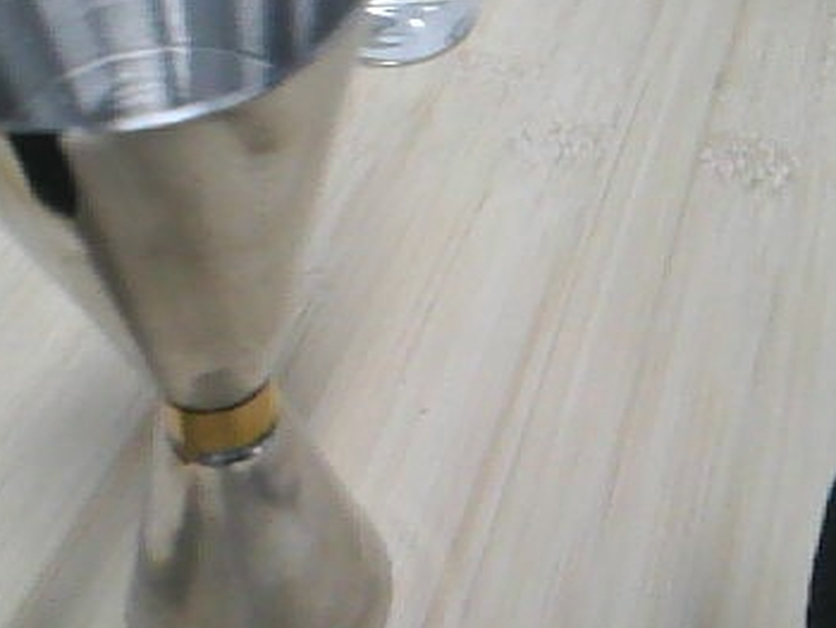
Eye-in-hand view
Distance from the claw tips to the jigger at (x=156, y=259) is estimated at 3.7 cm.
